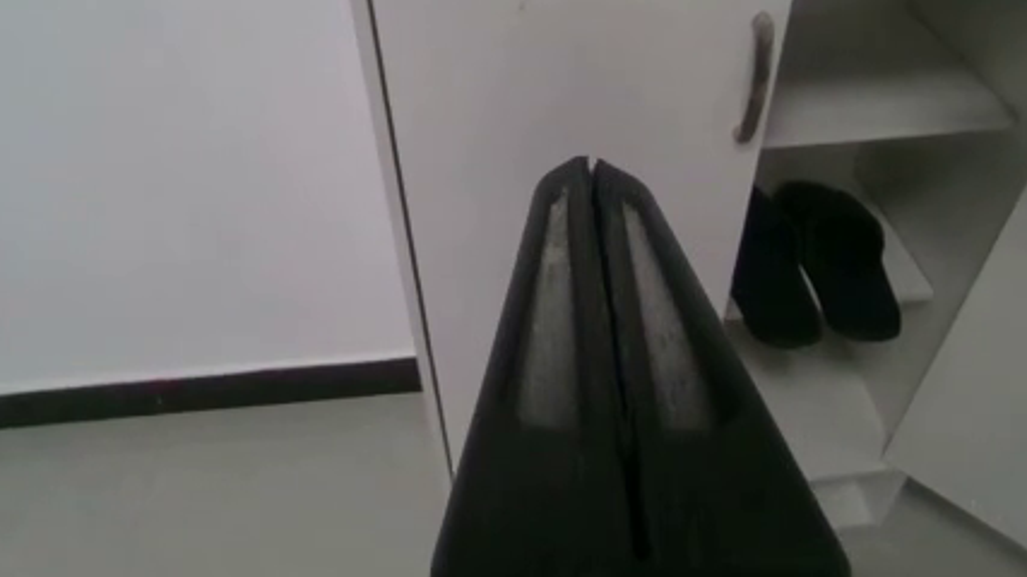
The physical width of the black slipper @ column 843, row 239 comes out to 8.1 centimetres.
